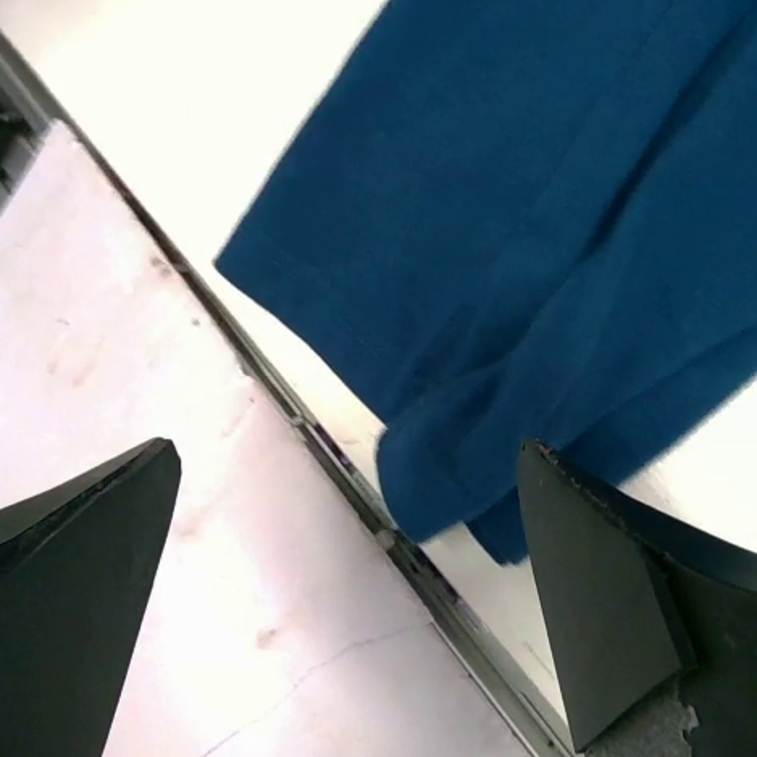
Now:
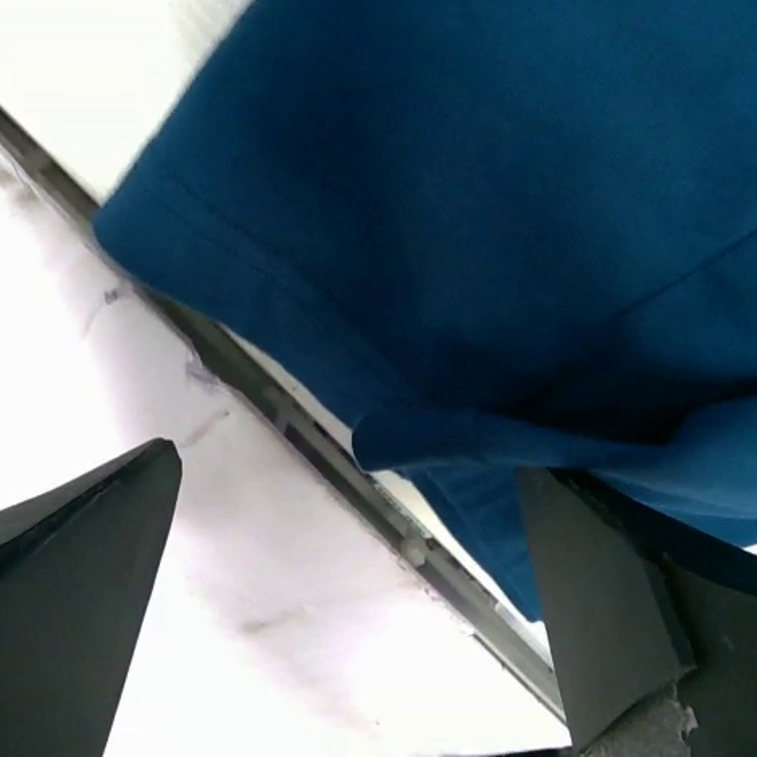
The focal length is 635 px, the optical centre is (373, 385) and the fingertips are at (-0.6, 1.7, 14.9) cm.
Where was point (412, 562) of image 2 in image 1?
[381, 545]
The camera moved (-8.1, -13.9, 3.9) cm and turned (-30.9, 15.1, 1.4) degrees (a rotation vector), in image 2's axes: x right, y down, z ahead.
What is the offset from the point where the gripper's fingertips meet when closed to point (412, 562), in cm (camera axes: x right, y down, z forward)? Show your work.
In image 1: (381, 545)
Lens distortion: small
With the camera's turn undone = (381, 545) rotated by (30.9, -15.1, -1.4) degrees = (205, 193)
Disparity in y = 193 - 562 = -369 px
Pixels from centre = 193 - 385 = -192 px
Depth = (focal length × move down - pixels from centre × move ahead) / disparity = (635 × (-13.9) - (-192) × 3.9) / (-369) = (-8826.5 - (-748.8)) / (-369) = -8077.7 / (-369) = 21.9 cm
Right of the camera = (x - centre x) × depth / focal length = (412 - 373) × 21.9 / 635 = 1.3 cm
Down from the camera = (y - centre y) × depth / focal length = (562 - 385) × 21.9 / 635 = 6.1 cm
From the fingertips = (right, down, depth) - fingertips = (1.3, 6.1, 21.9) - (-0.6, 1.7, 14.9) = (1.9, 4.4, 7.0) cm
Would the fingertips close on that exact spot? no
